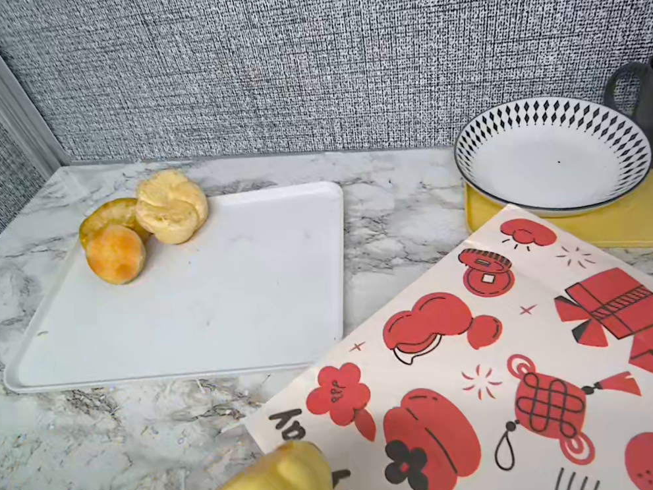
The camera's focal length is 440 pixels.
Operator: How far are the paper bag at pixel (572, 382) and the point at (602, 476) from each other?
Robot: Approximately 5.1 cm.
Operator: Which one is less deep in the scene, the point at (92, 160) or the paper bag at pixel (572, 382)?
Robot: It's the paper bag at pixel (572, 382).
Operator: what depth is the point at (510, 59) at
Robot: Approximately 59.3 cm.
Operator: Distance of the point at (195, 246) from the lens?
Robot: Around 61.1 cm.
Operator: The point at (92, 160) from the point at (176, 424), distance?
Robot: Roughly 60.8 cm.
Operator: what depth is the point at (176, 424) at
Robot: 42.5 cm from the camera.
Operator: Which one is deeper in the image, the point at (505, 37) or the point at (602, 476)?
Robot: The point at (505, 37).
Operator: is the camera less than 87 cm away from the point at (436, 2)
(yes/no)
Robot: Yes.
